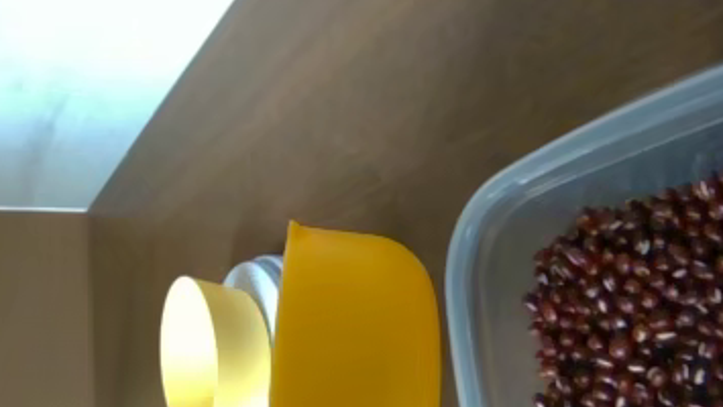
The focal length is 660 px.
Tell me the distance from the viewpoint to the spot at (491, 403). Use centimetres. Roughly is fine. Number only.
23
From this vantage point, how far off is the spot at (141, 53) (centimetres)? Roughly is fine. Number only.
70
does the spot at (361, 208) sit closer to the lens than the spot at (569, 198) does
Nope
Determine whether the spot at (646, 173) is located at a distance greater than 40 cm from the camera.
Nope
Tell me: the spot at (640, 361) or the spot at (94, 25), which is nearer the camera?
spot at (640, 361)
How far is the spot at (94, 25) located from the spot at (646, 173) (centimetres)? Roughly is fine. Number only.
57
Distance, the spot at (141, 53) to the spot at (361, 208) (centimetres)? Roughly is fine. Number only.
39
